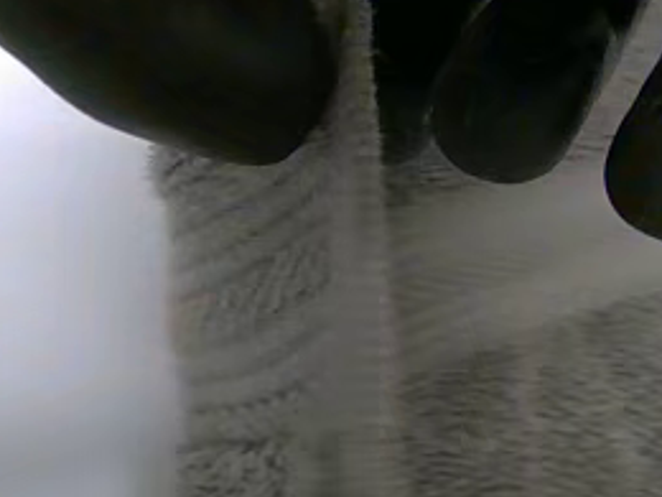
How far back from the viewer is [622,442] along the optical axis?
238 millimetres

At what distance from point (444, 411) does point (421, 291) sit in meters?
0.028

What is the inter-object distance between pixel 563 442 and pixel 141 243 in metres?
0.107

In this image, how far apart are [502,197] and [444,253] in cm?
2.4

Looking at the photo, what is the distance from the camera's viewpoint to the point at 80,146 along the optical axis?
0.207 meters

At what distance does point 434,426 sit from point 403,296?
0.030 m

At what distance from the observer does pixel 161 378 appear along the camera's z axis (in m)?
0.198

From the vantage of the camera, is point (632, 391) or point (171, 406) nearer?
point (171, 406)

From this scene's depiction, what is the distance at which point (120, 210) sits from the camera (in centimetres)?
20.6

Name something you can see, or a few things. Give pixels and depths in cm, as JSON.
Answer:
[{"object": "towel", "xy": [581, 403], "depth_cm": 23.7}]

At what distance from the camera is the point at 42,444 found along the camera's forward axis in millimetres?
188

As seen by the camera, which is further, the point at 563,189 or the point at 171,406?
the point at 563,189

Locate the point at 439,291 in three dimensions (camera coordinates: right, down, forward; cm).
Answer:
(2.5, 1.0, 23.2)

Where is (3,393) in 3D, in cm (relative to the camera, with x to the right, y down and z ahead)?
(-6.0, 2.7, 18.8)

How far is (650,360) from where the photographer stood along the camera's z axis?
24.9cm

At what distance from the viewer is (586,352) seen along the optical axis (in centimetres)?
24.2

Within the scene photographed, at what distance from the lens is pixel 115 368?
19.6 cm
